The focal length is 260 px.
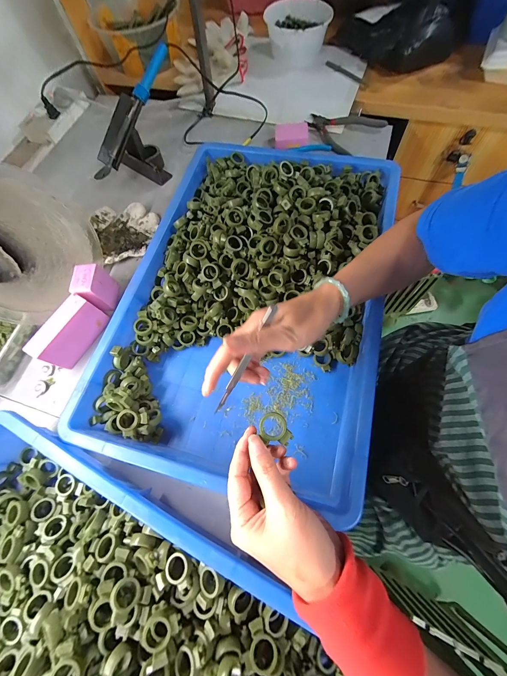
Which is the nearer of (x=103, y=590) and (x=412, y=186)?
(x=103, y=590)

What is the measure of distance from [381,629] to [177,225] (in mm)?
538

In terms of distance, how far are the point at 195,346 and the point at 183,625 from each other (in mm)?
327

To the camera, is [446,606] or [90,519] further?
[446,606]

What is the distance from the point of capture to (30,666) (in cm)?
26.4

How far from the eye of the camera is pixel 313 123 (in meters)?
0.64

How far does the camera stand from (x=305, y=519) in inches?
8.32

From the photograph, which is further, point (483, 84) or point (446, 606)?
point (446, 606)

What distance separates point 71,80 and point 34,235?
68.2 cm

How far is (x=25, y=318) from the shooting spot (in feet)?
1.38

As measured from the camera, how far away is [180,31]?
31.65 inches

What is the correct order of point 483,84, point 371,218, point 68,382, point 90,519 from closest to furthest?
point 90,519
point 371,218
point 68,382
point 483,84

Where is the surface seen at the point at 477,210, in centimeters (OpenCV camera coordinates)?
(22.4, -12.6, 25.8)

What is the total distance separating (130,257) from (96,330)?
161mm

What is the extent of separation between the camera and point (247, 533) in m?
0.22

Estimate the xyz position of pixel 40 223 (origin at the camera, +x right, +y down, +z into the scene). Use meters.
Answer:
(-0.362, -0.194, 0.466)

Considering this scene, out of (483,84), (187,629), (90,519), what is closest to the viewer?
(187,629)

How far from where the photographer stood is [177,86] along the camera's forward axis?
727 mm

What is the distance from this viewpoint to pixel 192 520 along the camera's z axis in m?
0.35

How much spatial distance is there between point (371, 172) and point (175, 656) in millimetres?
698

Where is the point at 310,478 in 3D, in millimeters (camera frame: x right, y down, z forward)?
(77, 189, 350)

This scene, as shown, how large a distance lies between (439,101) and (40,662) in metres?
1.17

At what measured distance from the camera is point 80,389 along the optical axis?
35.5cm
